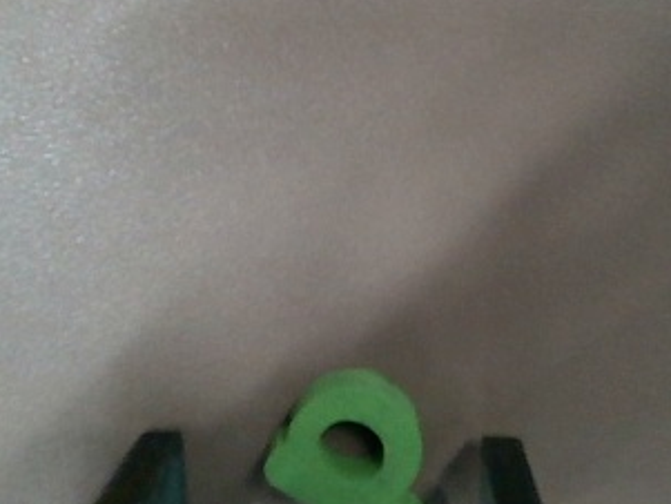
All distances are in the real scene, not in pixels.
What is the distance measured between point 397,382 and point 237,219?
41 mm

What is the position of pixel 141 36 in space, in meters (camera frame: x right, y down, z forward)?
(-0.033, -0.037, 0.147)

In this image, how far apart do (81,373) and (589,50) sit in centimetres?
10.7

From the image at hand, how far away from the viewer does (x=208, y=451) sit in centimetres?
16.3

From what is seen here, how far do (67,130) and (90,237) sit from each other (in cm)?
1.9

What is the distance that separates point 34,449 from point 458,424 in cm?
7.7

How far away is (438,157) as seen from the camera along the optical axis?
0.150m

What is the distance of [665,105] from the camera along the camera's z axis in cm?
14.7

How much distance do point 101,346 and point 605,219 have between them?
9.3cm

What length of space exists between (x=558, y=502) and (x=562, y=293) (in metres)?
0.040

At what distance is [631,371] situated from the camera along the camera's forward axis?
0.517 feet

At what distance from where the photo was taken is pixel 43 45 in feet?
0.484

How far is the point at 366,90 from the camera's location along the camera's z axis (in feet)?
0.484

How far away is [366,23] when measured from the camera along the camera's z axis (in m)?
0.145

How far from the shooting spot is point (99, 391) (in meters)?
0.161

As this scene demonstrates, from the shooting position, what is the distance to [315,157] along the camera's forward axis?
0.493 ft

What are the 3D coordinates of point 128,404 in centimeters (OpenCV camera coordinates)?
(-3.7, 2.7, 16.1)

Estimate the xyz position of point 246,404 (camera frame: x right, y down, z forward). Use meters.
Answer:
(-0.016, 0.027, 0.161)
